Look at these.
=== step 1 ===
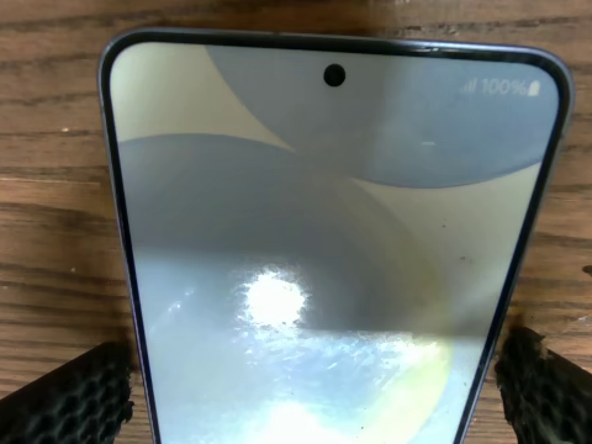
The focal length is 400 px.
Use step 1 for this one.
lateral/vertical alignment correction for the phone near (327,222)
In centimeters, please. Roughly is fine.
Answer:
Right by 1 centimeter; up by 4 centimeters
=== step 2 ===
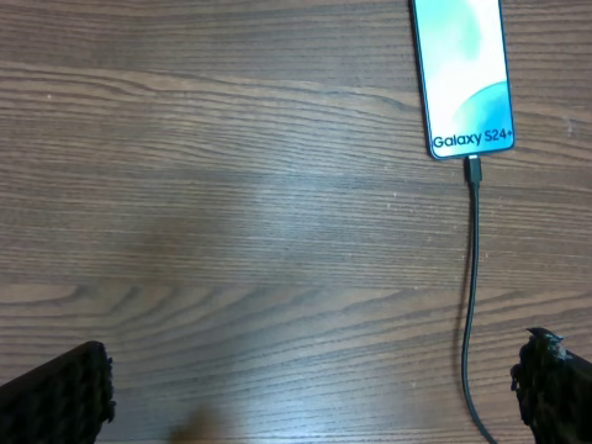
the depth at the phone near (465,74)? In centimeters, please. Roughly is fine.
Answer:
~33 centimeters
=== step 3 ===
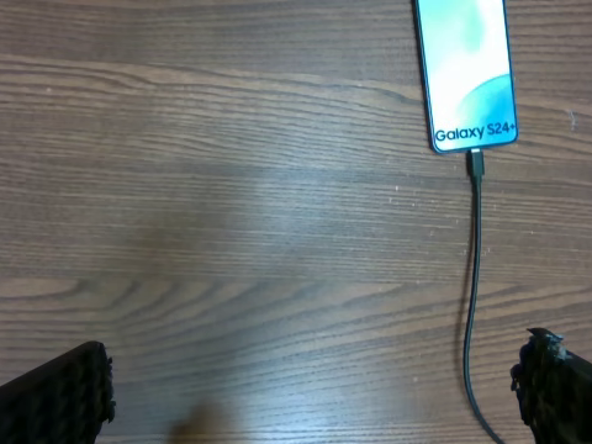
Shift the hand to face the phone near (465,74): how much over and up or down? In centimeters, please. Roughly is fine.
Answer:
Right by 13 centimeters; up by 4 centimeters
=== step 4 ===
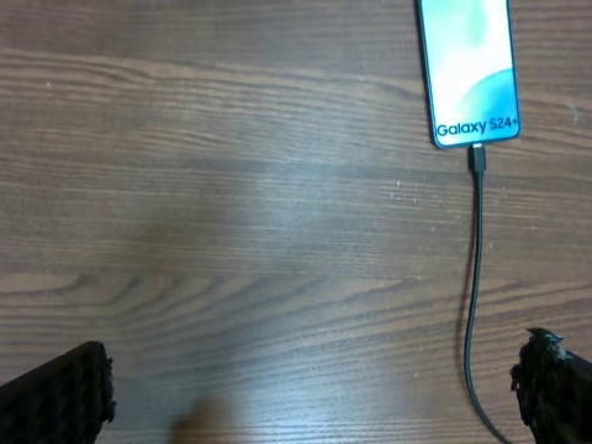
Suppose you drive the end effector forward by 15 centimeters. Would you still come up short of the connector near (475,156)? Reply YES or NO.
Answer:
YES
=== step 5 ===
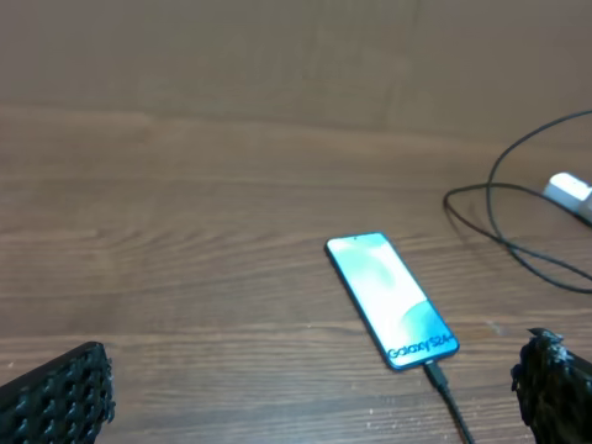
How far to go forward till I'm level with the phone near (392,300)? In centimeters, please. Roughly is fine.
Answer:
~25 centimeters
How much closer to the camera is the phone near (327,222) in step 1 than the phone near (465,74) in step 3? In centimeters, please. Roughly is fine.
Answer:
25 centimeters
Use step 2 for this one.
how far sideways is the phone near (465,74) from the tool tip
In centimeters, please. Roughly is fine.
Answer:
Right by 13 centimeters
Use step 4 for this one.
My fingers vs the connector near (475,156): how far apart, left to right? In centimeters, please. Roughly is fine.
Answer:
Right by 14 centimeters
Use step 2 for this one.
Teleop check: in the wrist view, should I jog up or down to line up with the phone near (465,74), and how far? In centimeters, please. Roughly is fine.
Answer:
Up by 4 centimeters
